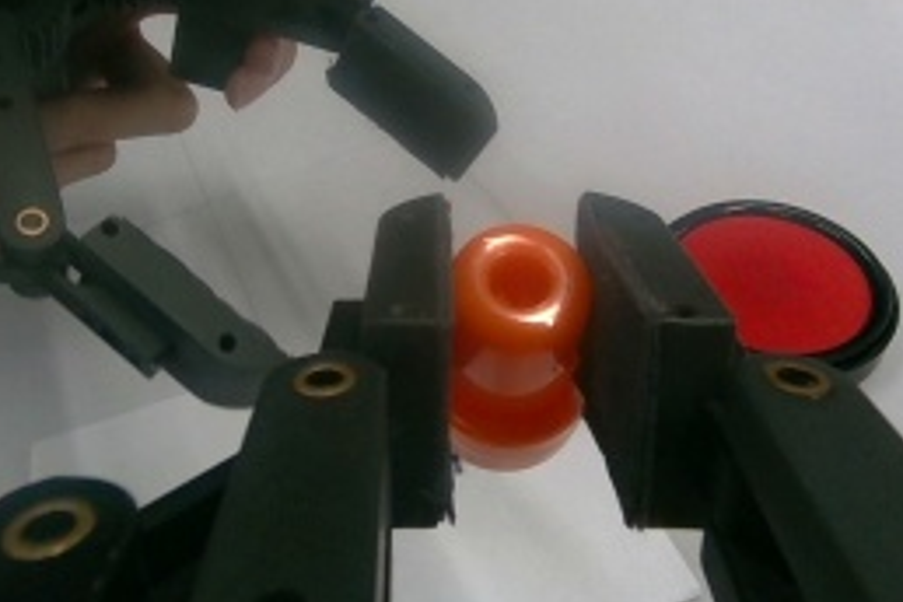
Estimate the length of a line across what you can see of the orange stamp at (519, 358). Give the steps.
True size: about 3.1 cm
Opposite edges: (516, 468), (523, 226)
Apparent size = sqrt((523 - 516)^2 + (468 - 226)^2) = 242 px
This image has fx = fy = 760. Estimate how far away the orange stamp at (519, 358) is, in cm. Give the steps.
Distance = focal length * true size / apparent size = 760 * 3.1 / 242 = 9.7 cm
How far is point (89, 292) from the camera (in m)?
0.123
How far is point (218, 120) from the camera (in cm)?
33.1
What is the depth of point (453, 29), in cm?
37.2
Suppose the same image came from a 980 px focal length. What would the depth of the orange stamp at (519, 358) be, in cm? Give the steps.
Distance = focal length * true size / apparent size = 980 * 3.1 / 242 = 12.6 cm
